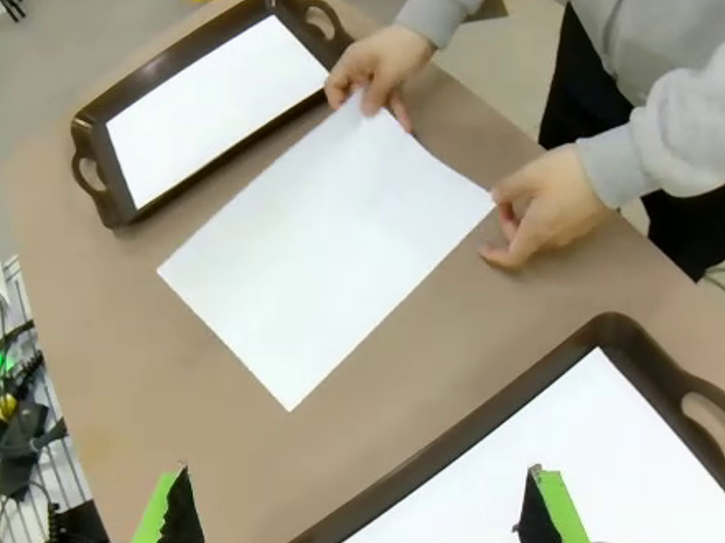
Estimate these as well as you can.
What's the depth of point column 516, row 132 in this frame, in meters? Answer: Point column 516, row 132 sits about 0.625 meters away.
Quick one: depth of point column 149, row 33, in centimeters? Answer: Depth: 256.1 centimeters.
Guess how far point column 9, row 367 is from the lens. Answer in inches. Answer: 32.3 inches.
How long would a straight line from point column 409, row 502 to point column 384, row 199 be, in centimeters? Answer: Looks like 31.0 centimeters.
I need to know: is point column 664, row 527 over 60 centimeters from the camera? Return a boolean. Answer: False
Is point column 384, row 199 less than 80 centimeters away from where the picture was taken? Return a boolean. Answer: True
